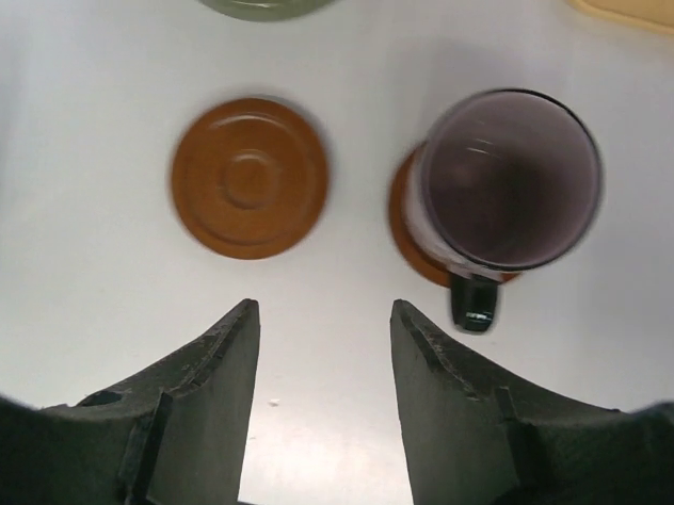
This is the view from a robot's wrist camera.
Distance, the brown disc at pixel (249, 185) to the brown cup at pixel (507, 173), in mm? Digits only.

168

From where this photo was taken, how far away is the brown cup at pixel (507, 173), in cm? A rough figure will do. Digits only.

29

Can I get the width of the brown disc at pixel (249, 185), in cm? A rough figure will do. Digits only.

11

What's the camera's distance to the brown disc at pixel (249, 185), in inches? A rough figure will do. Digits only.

12

